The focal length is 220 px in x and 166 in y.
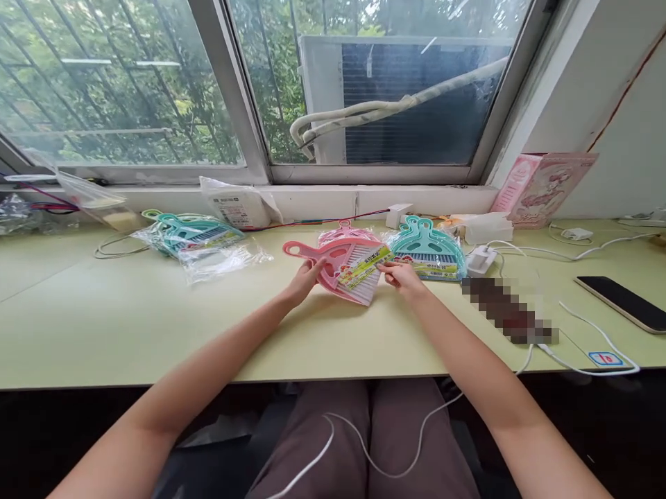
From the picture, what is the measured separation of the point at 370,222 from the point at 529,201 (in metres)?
0.47

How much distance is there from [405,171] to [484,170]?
0.27 m

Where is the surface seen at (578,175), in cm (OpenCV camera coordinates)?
(64.7, -26.1, 50.6)

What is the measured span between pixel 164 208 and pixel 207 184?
35.8cm

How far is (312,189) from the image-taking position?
0.71m

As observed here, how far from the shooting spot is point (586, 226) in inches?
24.72

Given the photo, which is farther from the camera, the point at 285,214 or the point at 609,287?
the point at 285,214

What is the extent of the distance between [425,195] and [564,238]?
1.475 ft

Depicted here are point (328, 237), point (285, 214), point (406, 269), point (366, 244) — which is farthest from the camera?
point (285, 214)

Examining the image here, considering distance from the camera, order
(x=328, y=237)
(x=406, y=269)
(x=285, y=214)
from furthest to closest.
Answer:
(x=285, y=214), (x=328, y=237), (x=406, y=269)

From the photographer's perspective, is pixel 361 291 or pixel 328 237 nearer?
pixel 361 291

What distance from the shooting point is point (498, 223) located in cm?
56.5

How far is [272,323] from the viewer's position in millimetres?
346

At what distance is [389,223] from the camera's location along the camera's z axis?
26.71 inches

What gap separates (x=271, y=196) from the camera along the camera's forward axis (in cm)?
62.4

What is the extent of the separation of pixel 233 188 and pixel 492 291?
0.67 meters

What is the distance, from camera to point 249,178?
29.36 inches

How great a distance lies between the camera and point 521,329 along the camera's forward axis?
0.960ft

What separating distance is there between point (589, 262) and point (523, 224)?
22.0 centimetres

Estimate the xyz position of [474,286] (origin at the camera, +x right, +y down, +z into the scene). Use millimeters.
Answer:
(286, 100, 411)

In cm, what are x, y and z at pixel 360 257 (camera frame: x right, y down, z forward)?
(5.5, 2.0, 43.3)

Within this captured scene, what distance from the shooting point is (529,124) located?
1.679 ft
